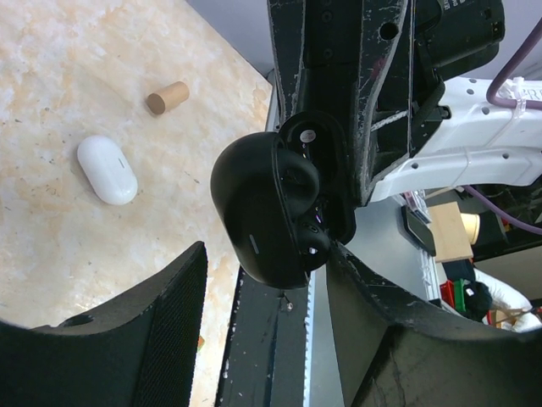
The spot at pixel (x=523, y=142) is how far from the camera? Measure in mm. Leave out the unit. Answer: 361
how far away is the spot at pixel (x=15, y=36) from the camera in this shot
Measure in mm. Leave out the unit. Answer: 326
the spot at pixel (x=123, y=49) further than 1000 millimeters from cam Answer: no
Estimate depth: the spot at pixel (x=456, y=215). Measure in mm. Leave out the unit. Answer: 2693
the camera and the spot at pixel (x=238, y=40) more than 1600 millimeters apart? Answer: no
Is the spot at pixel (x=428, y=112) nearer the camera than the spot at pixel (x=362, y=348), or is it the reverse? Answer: spot at pixel (x=362, y=348)
